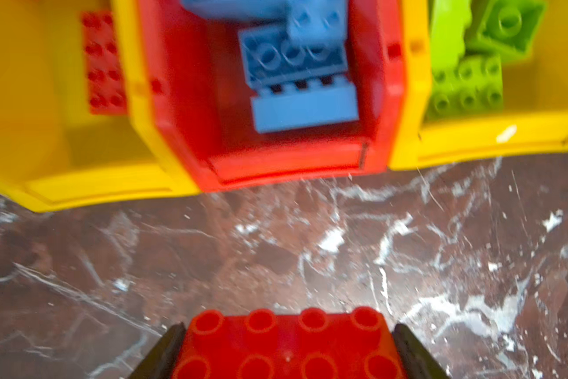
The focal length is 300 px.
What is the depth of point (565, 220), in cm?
21.1
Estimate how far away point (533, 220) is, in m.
0.213
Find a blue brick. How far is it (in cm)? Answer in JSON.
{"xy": [319, 105], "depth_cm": 18.1}
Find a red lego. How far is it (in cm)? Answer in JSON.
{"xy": [105, 81], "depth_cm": 20.0}
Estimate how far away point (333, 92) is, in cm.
18.0
